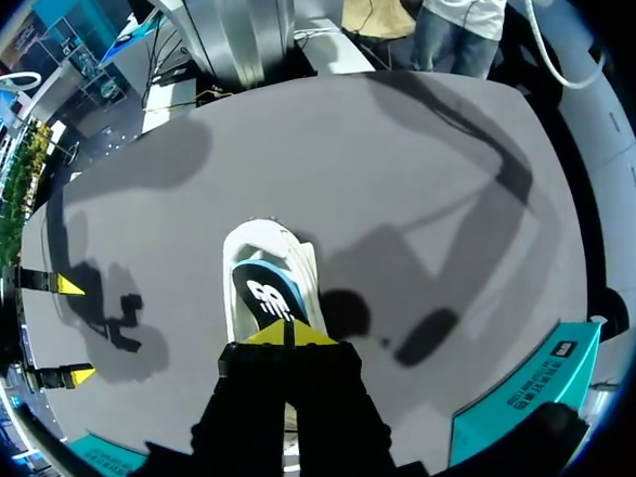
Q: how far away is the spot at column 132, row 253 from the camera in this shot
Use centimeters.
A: 26
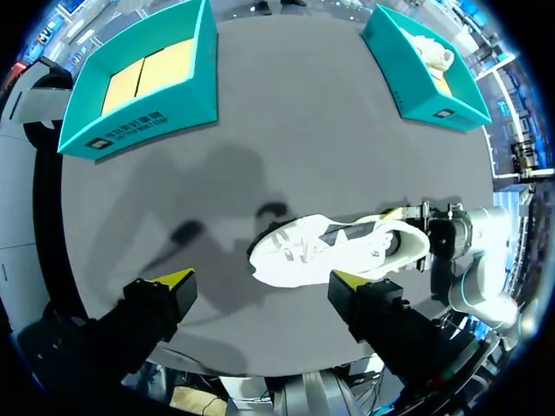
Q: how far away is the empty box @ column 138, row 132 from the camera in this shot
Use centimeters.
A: 26
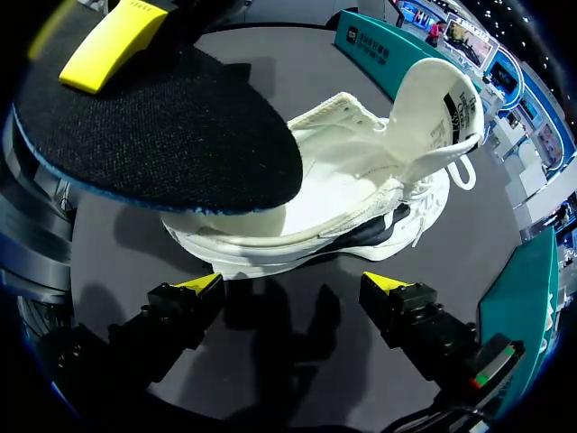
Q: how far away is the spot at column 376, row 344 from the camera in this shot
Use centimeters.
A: 14
